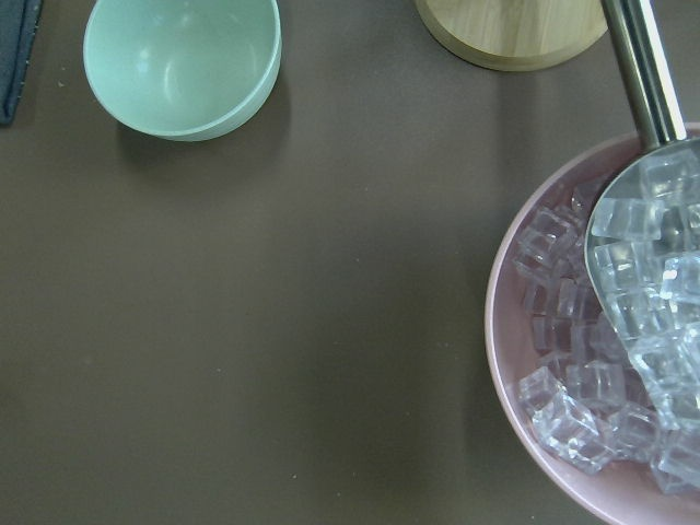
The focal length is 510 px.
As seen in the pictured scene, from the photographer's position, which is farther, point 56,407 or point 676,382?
point 56,407

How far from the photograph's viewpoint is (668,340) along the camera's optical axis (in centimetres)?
24.1

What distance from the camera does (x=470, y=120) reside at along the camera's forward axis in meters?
0.358

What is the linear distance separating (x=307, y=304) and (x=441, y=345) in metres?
0.096

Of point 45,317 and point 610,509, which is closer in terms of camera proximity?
point 610,509

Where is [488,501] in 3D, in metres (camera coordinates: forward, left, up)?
(0.326, -0.088, -0.155)

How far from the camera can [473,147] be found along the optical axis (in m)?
0.356

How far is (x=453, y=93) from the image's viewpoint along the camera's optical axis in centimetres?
36.2

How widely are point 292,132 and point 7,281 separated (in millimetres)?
247

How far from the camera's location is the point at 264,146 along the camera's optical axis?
0.375m

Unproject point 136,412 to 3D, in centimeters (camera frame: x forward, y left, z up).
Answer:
(36.2, 15.4, -10.9)

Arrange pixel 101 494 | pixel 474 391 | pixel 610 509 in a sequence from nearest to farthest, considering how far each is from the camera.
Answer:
pixel 610 509
pixel 474 391
pixel 101 494

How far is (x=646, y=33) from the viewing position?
222 mm

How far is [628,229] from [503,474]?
0.176 meters

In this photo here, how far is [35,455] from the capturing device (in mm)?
367

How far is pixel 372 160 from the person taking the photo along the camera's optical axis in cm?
36.4

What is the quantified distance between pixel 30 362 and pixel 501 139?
15.00 inches

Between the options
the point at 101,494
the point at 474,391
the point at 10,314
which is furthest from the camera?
the point at 10,314

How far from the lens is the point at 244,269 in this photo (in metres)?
0.366

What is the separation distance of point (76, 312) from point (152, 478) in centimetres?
13.4

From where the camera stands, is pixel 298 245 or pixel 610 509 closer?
pixel 610 509

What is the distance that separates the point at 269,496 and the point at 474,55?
337 millimetres

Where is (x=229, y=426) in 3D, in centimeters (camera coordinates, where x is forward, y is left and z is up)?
(35.3, 8.5, -11.5)
